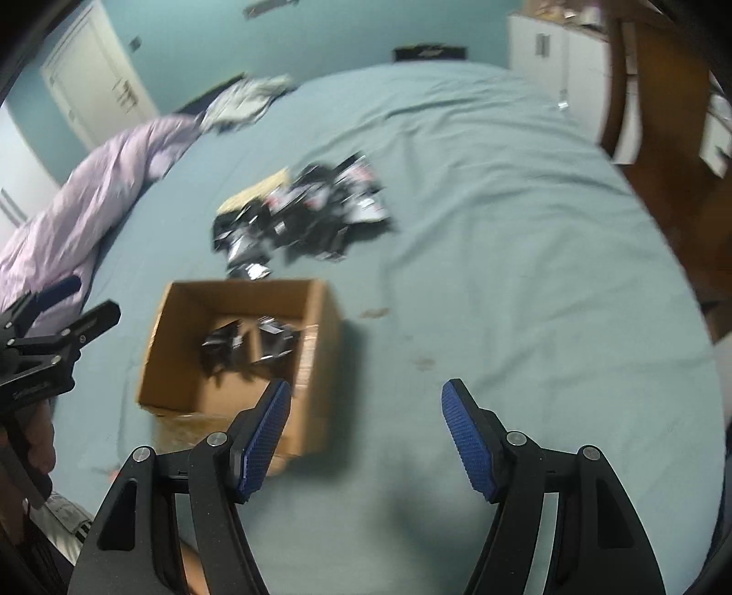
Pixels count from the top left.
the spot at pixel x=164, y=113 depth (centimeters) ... 125.2
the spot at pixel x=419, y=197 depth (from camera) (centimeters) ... 33.8
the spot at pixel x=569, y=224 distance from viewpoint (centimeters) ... 28.1
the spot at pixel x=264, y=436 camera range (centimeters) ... 8.1
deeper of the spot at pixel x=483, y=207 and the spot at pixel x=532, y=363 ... spot at pixel x=483, y=207
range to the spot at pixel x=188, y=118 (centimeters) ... 62.0
